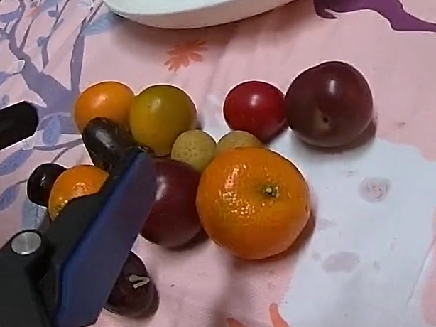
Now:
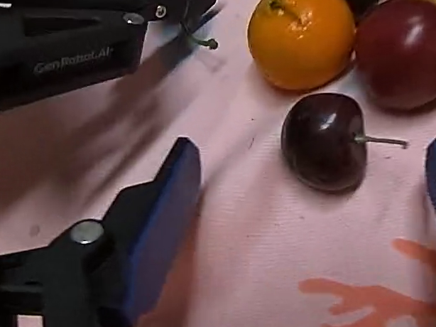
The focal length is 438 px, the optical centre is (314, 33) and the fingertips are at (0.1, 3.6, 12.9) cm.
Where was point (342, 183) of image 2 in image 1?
[138, 310]
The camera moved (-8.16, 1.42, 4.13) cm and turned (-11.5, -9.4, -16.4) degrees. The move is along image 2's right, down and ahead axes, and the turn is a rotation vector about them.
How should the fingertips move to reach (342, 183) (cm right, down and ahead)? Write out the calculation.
Match in image 1: (138, 310)
Lens distortion: too large to triangulate
Estimated depth ≈ 13.0 cm
Right of the camera ≈ 0.9 cm
Down from the camera ≈ 4.6 cm
From the fingertips = (right, down, depth) - fingertips = (0.9, 4.6, 13.0) - (0.1, 3.6, 12.9) = (0.8, 1.0, 0.1) cm
Between the fingers? yes
